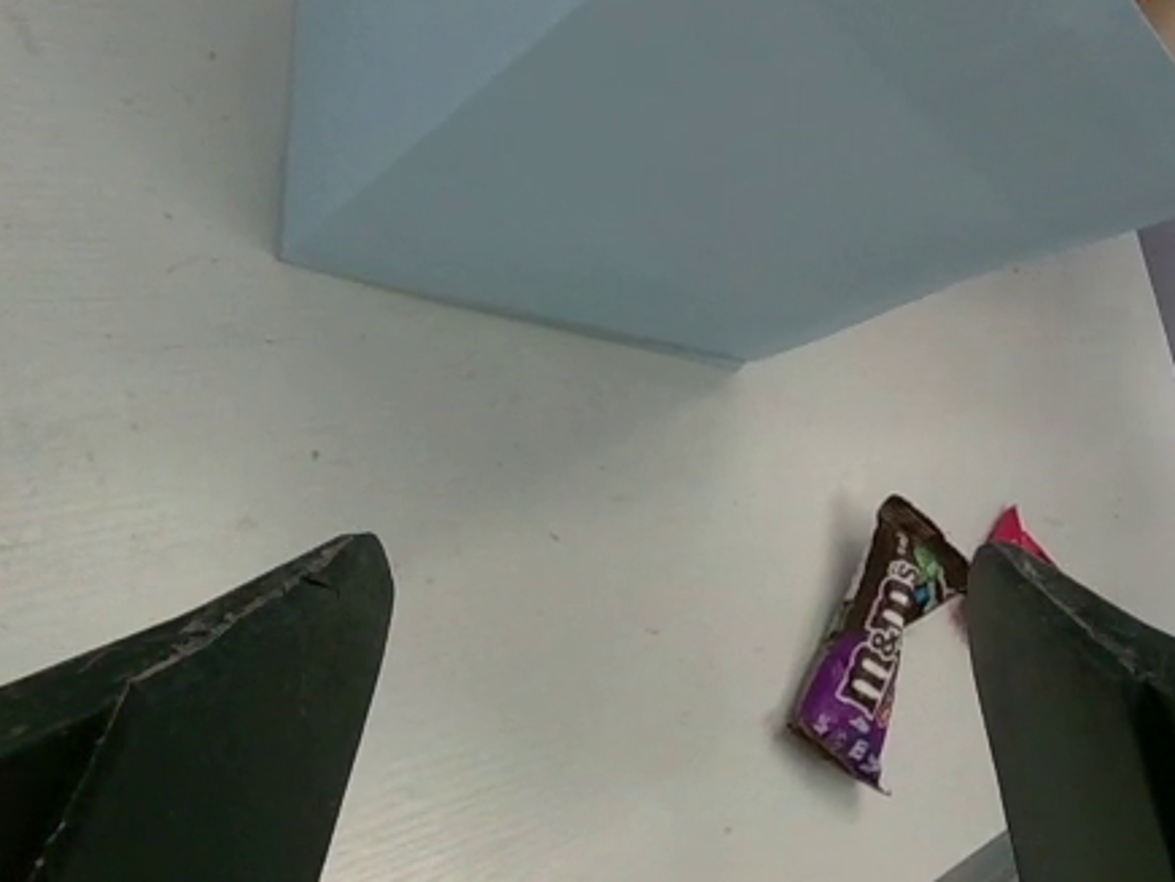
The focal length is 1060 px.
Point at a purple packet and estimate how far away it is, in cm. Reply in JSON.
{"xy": [912, 570], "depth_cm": 48.4}
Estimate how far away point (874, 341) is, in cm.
56.1
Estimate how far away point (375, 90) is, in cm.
31.3
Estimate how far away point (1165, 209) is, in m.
0.256
